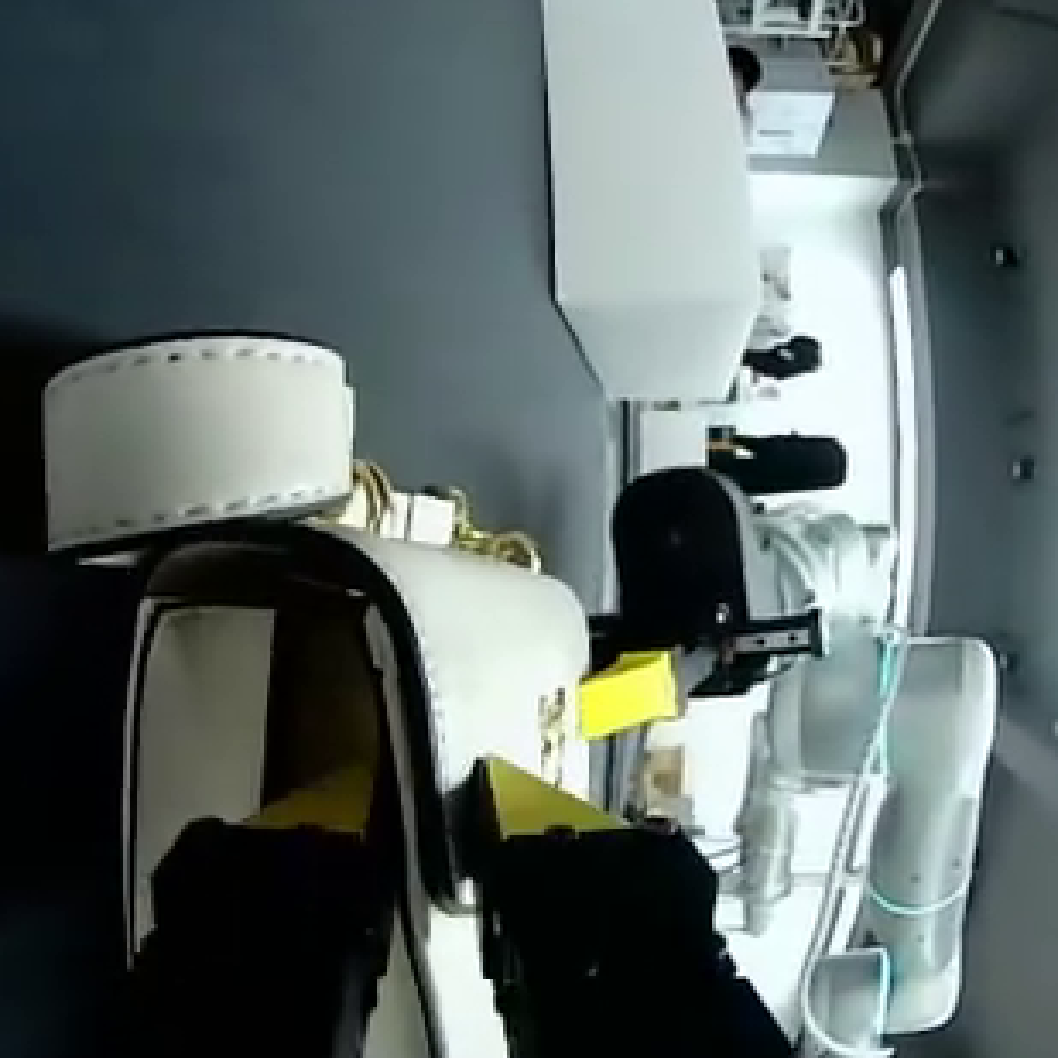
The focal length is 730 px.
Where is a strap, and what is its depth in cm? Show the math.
Position in the image: (200, 433)
Opposite edges: (184, 336), (208, 519)
Size in the image = sqrt((208 - 184)^2 + (519 - 336)^2) = 185 px
True size ≈ 2.2 cm
Depth = focal length * true size / size in the image = 730 * 2.2 / 185 = 8.7 cm
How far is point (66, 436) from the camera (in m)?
0.082
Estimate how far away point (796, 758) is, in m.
0.429
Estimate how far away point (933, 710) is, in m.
0.390
